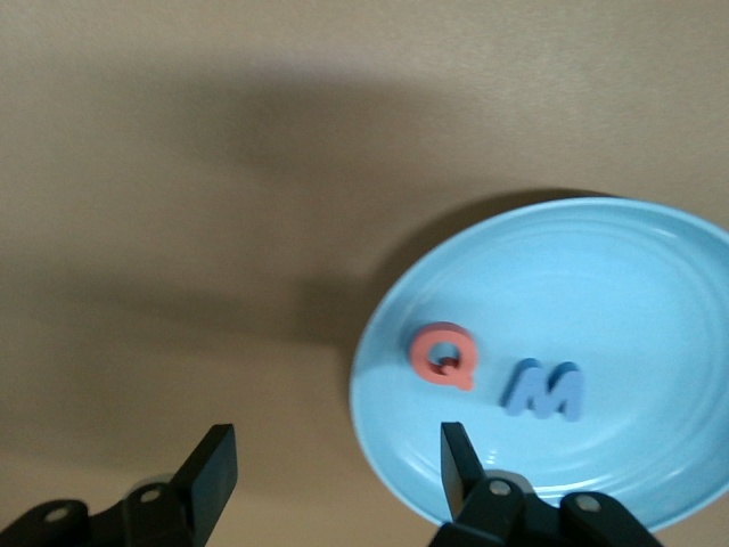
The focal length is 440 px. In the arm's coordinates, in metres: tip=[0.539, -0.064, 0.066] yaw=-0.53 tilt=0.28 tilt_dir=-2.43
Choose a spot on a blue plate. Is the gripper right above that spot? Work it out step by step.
Blue plate: pixel (638, 275)
Where the gripper would land: (351, 365)
Error right in the image ~ 0.130 m
Error up in the image ~ 0.040 m
Image right, in the arm's axes = (cos(yaw), sin(yaw)) = (cos(-0.53), sin(-0.53)) = (0.863, -0.506)
Image up, in the arm's axes = (-sin(yaw), cos(yaw)) = (0.506, 0.863)
Move = error right * image right + error up * image up = 0.130 * (0.863, -0.506) + 0.040 * (0.506, 0.863) = (0.132, -0.031) m
Target = tip + move = (0.539, -0.064) + (0.132, -0.031) = (0.671, -0.095) m
Length of the move = sqrt(0.132**2 + (-0.031)**2) = 0.136 m
Lined up (within 0.02 m)? 0.136 >= 0.02, so no
